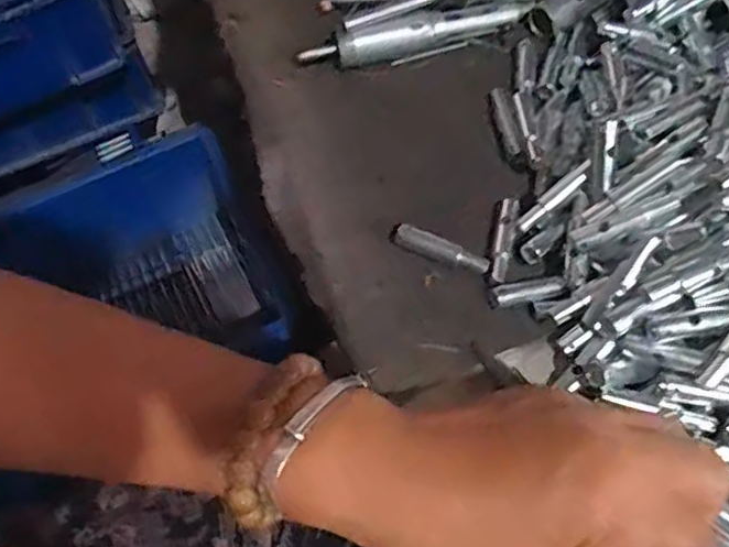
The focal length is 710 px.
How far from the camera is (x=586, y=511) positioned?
0.24 metres

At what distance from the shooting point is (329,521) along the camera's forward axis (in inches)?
10.21

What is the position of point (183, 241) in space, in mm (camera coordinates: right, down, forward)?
(-190, -33, 734)

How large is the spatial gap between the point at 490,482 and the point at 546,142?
0.22 meters

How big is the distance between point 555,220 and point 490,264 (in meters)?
0.04

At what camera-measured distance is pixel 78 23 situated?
0.77 m

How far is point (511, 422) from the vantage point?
0.893 ft

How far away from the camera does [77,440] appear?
0.28 meters

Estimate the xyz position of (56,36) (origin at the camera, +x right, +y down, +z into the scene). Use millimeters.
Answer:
(-338, -260, 766)

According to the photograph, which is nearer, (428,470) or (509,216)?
(428,470)

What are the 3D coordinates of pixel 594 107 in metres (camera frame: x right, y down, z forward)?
(0.124, -0.090, 0.386)

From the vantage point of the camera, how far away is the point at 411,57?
442 millimetres

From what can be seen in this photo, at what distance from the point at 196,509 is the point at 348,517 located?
0.775 ft

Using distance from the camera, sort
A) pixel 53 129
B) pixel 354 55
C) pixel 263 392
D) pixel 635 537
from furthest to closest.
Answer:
1. pixel 53 129
2. pixel 354 55
3. pixel 263 392
4. pixel 635 537

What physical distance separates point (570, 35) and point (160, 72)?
1.04 metres

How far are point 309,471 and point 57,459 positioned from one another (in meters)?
0.11

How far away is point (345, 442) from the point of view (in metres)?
0.27

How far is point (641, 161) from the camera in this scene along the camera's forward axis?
0.35m

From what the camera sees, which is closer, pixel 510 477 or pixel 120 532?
pixel 510 477

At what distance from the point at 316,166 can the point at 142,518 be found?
26.0 cm

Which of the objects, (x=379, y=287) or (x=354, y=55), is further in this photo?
(x=354, y=55)

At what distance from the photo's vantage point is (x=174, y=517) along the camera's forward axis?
0.46m

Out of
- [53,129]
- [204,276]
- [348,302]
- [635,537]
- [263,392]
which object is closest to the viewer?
[635,537]
